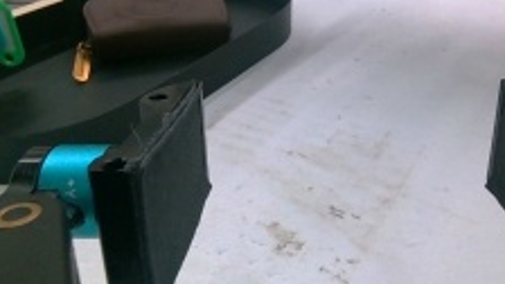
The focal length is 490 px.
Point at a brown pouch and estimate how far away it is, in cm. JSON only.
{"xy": [161, 19], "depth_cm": 36.0}
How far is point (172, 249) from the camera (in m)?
0.087
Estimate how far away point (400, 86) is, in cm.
34.5
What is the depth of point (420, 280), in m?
0.206
